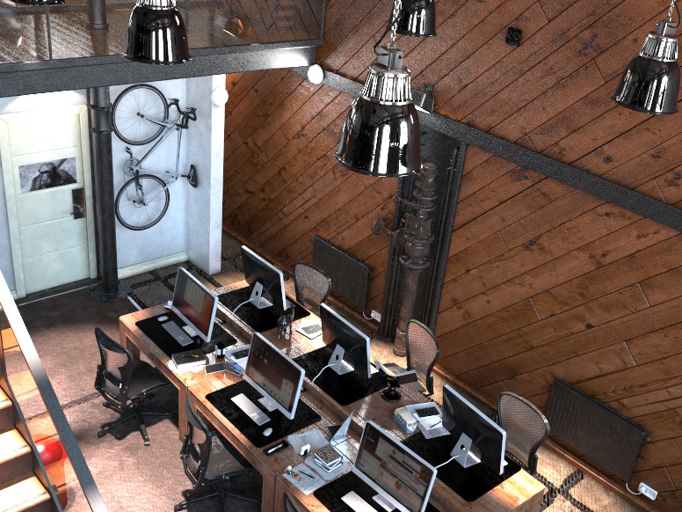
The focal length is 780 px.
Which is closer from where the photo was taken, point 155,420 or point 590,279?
point 590,279

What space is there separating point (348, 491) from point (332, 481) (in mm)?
158

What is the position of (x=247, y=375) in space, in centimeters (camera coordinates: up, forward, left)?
(-107, 707, 84)

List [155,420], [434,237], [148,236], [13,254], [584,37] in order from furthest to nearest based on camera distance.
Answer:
[148,236]
[13,254]
[434,237]
[155,420]
[584,37]

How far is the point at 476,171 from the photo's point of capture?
7780 mm

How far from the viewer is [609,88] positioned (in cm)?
648

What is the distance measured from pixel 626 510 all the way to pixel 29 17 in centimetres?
694

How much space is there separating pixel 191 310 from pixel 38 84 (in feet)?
8.15

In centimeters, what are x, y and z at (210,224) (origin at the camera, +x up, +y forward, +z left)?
(40, 1008, 167)

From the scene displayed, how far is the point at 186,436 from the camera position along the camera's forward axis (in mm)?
6671

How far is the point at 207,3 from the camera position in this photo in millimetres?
7870

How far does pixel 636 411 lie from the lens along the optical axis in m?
7.04

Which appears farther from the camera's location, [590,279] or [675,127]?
[590,279]

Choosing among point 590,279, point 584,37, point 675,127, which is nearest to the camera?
point 675,127

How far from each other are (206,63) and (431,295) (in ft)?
11.4

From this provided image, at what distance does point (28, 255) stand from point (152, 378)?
2826 mm

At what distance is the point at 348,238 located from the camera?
9559 mm

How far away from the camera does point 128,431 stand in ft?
24.9

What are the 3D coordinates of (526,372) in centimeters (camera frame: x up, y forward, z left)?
(-120, 793, -192)

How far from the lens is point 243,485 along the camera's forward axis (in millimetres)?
7065

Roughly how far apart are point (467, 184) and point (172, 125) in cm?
377

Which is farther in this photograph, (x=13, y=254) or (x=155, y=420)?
(x=13, y=254)

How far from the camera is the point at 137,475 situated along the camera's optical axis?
23.2ft
